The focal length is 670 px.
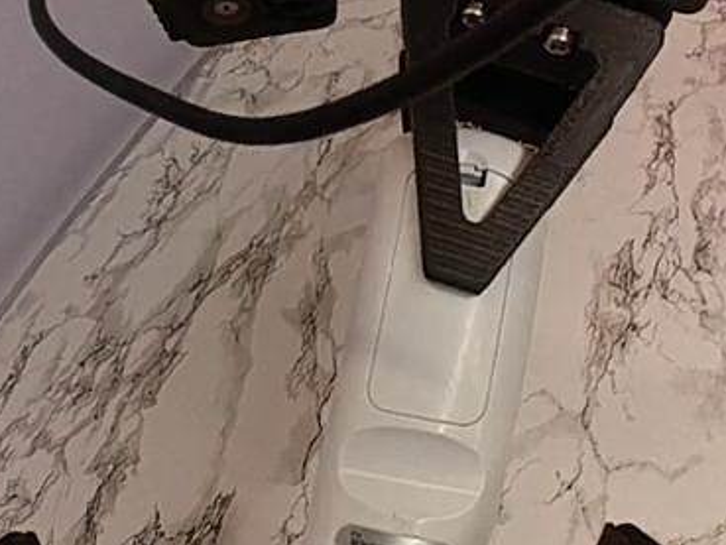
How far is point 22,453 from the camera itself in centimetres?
46.7

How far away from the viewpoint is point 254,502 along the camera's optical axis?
39.4 cm

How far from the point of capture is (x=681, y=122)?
465mm

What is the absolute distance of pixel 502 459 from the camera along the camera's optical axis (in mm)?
149

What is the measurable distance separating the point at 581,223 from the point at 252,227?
10.12 inches

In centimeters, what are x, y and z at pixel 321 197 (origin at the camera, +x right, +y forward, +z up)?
(-3.3, 53.1, 6.0)

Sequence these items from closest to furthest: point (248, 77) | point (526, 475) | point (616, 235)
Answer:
point (526, 475), point (616, 235), point (248, 77)

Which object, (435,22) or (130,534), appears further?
(130,534)

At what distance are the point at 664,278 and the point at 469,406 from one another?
307 mm

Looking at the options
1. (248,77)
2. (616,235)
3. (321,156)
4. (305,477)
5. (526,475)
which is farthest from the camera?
(248,77)

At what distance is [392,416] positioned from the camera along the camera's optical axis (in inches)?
5.77

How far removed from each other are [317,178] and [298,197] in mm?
24

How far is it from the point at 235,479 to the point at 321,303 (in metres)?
0.137

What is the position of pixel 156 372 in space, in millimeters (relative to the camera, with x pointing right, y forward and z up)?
(-153, 476, -76)

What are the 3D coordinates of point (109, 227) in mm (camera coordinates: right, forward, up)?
(-237, 590, 41)

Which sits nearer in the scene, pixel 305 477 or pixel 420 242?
pixel 420 242

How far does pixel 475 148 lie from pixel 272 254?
1.211ft

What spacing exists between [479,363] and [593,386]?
25.6 centimetres

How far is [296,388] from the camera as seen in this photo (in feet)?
1.427

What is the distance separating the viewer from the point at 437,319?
15.0 cm

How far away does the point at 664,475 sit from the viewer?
1.090 feet

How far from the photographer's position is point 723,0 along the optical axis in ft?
1.855

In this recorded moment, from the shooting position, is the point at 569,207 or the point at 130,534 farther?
the point at 569,207
